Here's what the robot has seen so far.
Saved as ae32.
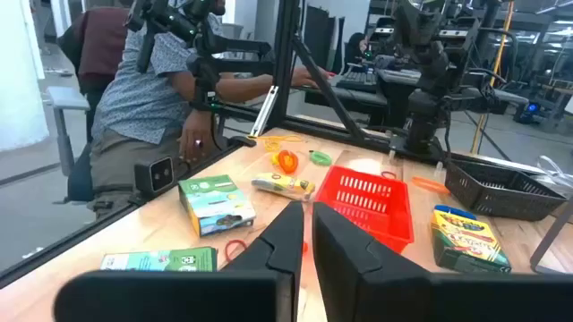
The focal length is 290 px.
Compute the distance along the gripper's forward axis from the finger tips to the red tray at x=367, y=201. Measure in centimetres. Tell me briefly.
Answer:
30.2 centimeters from the fingertips.
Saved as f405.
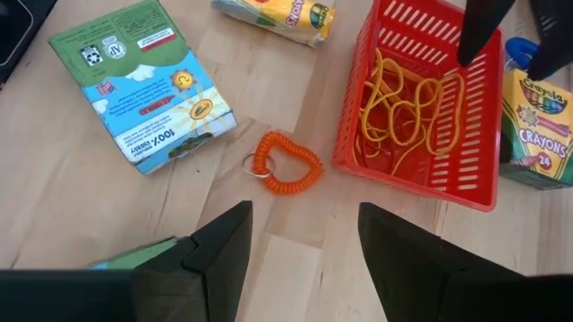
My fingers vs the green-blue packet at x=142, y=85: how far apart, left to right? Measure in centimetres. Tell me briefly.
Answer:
Looks like 10.1 centimeters to the left.
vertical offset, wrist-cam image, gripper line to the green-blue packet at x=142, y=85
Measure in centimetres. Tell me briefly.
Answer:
Should be 3.7 centimeters up.
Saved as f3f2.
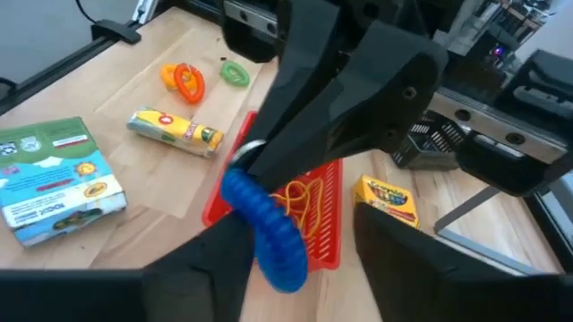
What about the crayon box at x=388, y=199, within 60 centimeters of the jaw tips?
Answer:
Yes.
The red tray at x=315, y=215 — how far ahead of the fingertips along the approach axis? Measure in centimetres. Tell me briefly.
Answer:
About 16.8 centimeters, forward only.
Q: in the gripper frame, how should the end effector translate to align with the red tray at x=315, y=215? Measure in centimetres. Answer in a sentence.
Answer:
I'd say 2.3 centimeters to the right and 10.1 centimeters down.
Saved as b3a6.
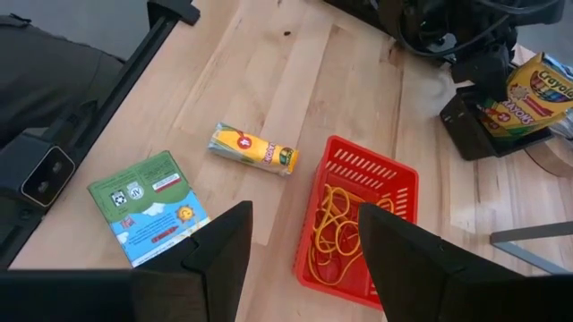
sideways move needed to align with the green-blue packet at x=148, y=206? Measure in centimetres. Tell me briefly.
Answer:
Approximately 12.8 centimeters to the left.
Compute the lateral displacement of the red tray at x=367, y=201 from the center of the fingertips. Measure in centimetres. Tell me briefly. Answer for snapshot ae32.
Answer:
11.8 centimeters to the right.
